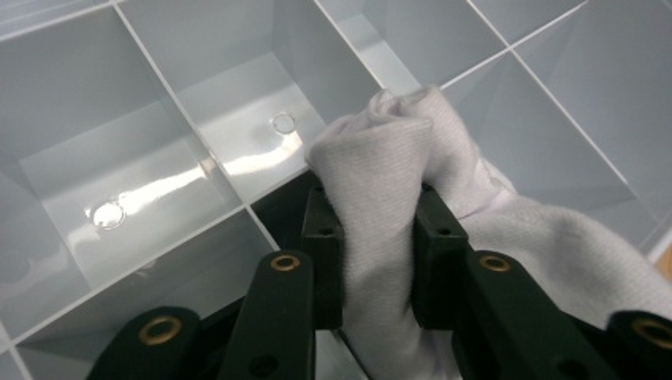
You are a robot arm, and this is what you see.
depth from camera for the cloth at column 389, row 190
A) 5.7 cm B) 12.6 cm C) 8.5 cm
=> C
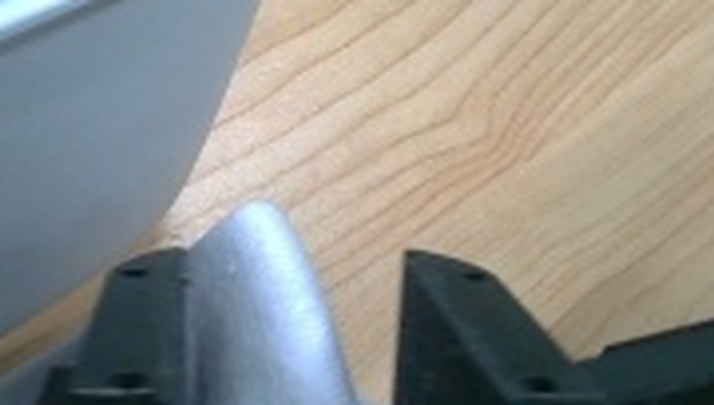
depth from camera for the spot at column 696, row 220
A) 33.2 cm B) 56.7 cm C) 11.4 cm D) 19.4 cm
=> A
